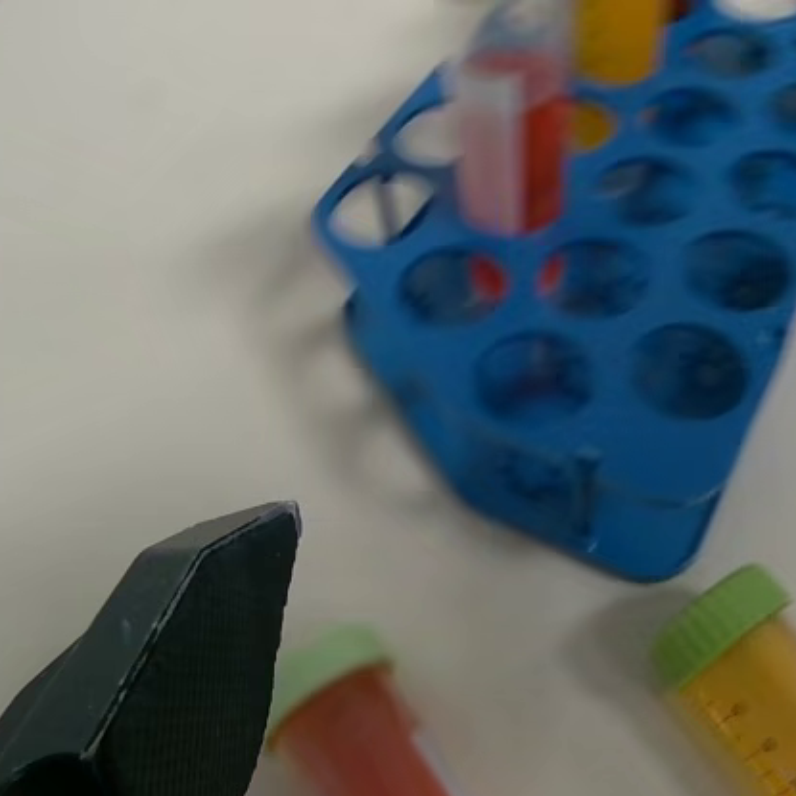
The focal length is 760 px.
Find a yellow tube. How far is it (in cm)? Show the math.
Pixel: (620, 33)
Edge pixels: (576, 42), (660, 42)
Size in pixels = 660 - 576 = 84 px
Physical size ≈ 2.5 cm
Distance from the camera = focal length * physical size / size in pixels = 760 * 2.5 / 84 = 22.6 cm
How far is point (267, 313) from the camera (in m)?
0.24
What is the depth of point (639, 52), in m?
0.23
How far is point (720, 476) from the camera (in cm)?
15.8
